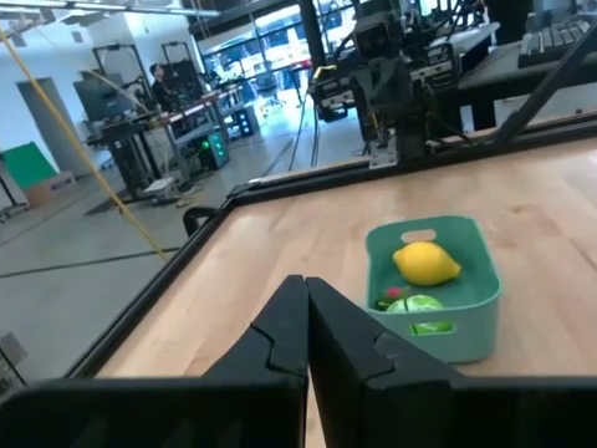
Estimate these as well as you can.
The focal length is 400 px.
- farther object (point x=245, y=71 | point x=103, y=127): Point x=245, y=71.
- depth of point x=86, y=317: 2.2 metres.
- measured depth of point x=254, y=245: 0.6 metres.
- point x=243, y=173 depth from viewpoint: 3.8 metres.
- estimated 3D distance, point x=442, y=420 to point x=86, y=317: 2.6 metres.
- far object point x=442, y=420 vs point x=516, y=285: Point x=516, y=285.
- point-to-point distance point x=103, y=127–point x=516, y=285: 4.0 metres.
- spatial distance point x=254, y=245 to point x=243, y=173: 3.3 metres.
